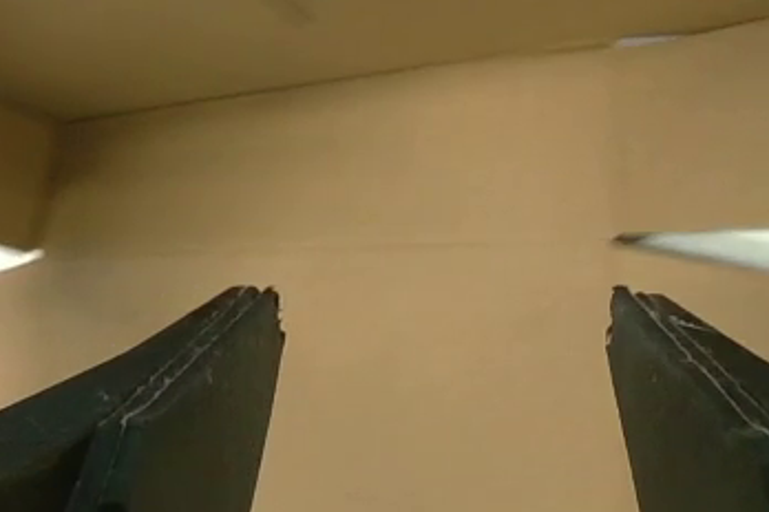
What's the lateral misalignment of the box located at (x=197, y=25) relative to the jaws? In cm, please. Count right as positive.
-7.7

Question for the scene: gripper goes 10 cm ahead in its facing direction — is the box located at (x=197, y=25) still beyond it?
Yes

